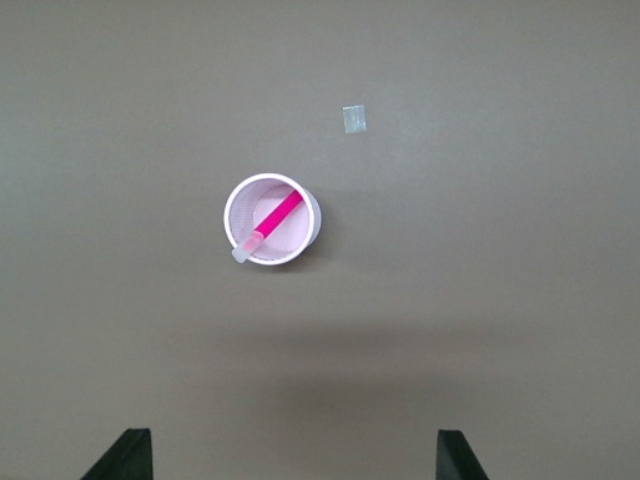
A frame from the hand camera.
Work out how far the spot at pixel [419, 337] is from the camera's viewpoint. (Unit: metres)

About 0.556 metres

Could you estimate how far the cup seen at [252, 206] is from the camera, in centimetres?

About 53.0 centimetres

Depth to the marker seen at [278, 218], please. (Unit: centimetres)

About 52.0 centimetres

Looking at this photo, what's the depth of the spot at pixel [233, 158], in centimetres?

About 56.1 centimetres

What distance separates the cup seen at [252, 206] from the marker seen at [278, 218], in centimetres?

About 3.4 centimetres

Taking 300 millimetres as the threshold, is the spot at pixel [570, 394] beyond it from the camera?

Yes

